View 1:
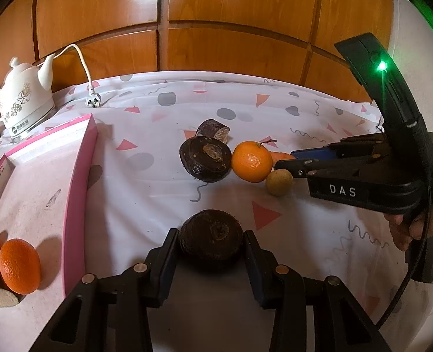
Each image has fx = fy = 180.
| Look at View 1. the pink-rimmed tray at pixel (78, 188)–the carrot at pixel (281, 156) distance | 18.9 centimetres. |
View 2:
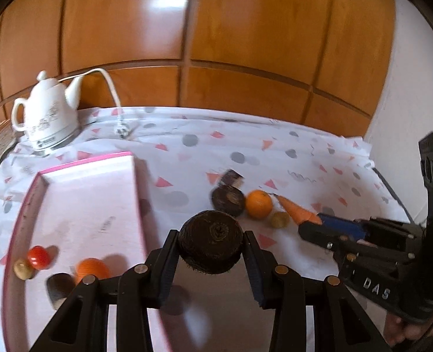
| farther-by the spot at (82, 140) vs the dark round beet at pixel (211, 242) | 22.0 centimetres. |
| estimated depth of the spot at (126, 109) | 40.3 centimetres. |
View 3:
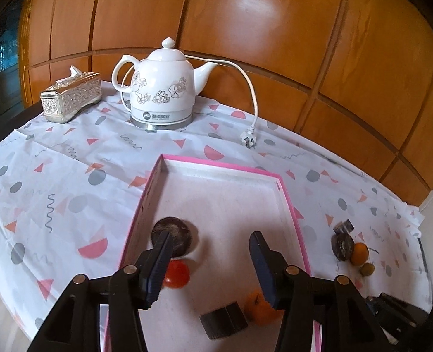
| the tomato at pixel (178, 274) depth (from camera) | 13.8 centimetres. |
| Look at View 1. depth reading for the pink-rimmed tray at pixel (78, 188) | 10.9 centimetres. |
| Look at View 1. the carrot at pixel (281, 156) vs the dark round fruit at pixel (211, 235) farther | The carrot. |
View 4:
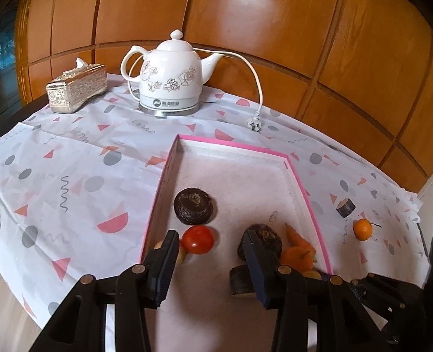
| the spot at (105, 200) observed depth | 18.8 centimetres. |
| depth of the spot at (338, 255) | 19.9 centimetres. |
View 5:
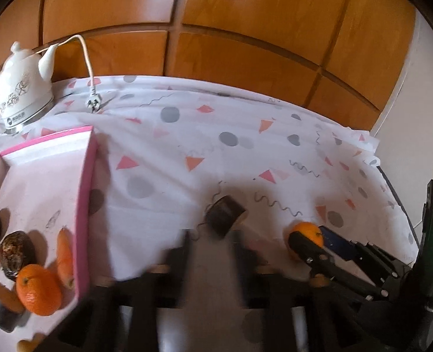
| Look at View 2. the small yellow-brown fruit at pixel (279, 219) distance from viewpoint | 22.3 centimetres. |
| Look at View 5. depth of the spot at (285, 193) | 23.0 centimetres. |
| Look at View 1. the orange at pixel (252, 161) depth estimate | 15.8 centimetres. |
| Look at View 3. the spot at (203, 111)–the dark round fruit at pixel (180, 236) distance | 36.7 centimetres. |
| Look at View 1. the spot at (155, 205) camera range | 13.7 centimetres. |
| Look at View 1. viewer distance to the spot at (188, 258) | 10.0 centimetres. |
